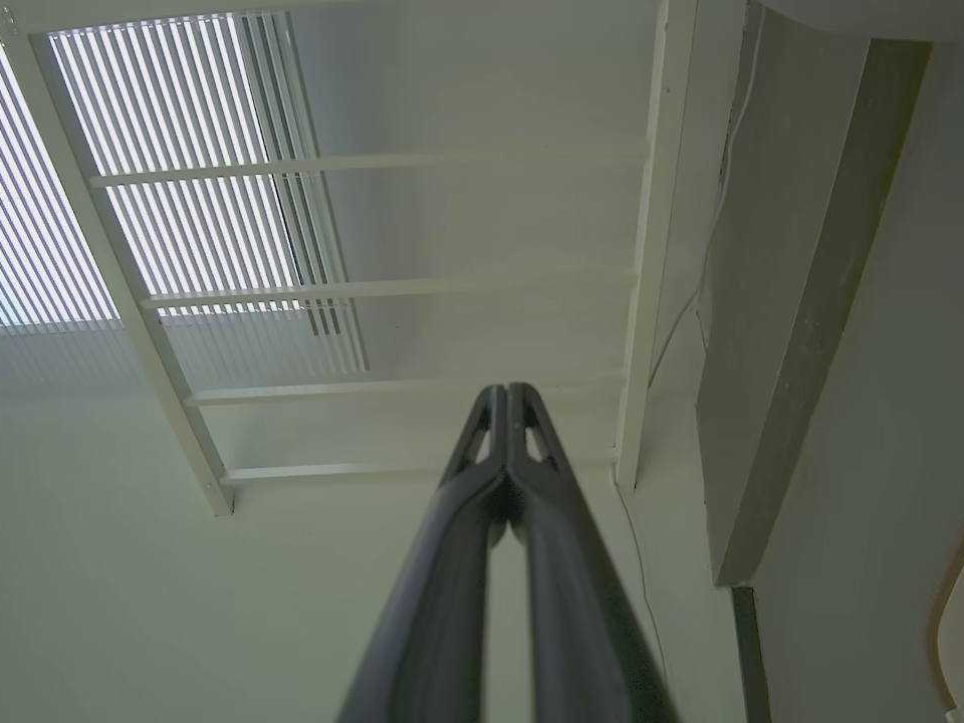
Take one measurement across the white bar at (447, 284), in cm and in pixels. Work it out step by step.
Physical size: about 77.1 cm
Edges: (144, 300), (635, 275)
Size in the image = sqrt((635 - 144)^2 + (300 - 275)^2) = 492 px
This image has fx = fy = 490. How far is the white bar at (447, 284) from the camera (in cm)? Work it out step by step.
Depth = focal length * physical size / size in the image = 490 * 77.1 / 492 = 76.8 cm
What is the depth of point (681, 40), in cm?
59.2
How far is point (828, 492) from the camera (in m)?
0.708
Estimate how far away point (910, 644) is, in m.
0.566
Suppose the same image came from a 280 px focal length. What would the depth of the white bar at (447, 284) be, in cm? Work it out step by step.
Depth = focal length * physical size / size in the image = 280 * 77.1 / 492 = 43.9 cm
